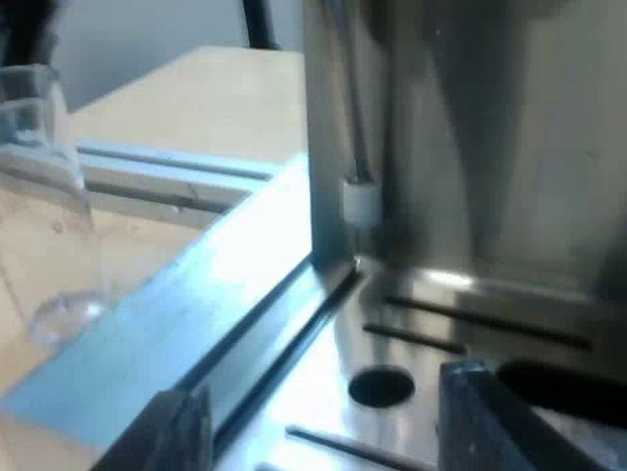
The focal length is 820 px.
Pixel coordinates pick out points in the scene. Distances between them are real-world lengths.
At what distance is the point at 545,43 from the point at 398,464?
11.9 cm

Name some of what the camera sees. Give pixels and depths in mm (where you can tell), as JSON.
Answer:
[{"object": "drip tray", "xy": [413, 451], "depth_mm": 209}, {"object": "measuring glass", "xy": [16, 181]}, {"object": "aluminium rail", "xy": [158, 174], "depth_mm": 458}]

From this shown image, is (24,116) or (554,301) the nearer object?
(554,301)

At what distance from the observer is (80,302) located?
36.7 centimetres

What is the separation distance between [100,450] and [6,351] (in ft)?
0.52

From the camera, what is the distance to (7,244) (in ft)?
1.15

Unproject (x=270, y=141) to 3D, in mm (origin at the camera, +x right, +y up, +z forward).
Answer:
(-29, 63, 550)

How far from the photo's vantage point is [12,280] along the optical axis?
361mm

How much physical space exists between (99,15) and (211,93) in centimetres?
77.5

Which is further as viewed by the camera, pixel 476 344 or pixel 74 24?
pixel 74 24

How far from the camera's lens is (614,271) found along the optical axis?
0.25 meters

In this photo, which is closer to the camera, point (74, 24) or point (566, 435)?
point (566, 435)

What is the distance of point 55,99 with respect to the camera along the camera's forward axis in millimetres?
329

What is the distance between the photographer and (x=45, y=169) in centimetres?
33.3

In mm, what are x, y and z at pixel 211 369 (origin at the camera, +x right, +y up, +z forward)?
(-32, -42, 259)

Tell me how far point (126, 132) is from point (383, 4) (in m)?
0.38

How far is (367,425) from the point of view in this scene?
0.718 ft

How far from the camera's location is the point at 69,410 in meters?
0.25
